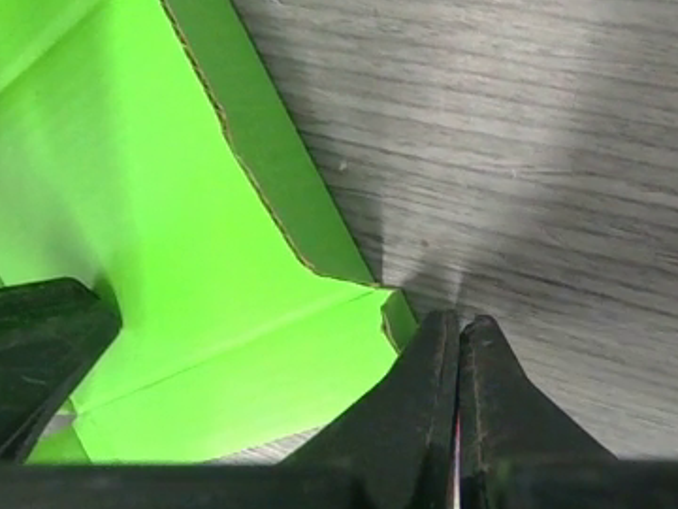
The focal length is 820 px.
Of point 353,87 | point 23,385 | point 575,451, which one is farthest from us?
point 23,385

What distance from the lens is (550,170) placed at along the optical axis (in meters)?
0.14

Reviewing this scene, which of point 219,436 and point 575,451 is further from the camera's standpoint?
point 219,436

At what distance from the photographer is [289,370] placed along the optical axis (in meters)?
0.18

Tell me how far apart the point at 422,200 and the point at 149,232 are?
7.2cm

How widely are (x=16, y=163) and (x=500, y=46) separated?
13.3cm

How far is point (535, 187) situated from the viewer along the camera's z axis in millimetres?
139

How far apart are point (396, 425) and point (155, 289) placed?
0.12 metres

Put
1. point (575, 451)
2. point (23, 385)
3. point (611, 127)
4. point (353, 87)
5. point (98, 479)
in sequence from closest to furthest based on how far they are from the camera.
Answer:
point (98, 479) → point (575, 451) → point (611, 127) → point (353, 87) → point (23, 385)

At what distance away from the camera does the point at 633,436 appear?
0.473ft

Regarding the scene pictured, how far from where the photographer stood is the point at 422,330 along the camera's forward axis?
0.434ft

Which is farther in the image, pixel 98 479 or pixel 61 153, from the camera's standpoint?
pixel 61 153

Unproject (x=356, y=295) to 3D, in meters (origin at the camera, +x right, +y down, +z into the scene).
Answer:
(0.004, 0.008, 0.166)

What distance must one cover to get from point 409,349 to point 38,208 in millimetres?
128

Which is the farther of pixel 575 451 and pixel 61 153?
pixel 61 153

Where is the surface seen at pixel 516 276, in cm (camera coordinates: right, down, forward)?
(3.3, 0.4, 14.7)

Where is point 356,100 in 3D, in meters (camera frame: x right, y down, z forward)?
(0.004, -0.029, 0.154)

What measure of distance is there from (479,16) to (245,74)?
0.158ft

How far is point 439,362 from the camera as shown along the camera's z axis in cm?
11.4

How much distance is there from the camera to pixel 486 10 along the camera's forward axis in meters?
0.13

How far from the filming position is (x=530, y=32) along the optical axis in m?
0.13

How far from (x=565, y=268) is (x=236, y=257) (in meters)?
0.07

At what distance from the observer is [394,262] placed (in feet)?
0.53
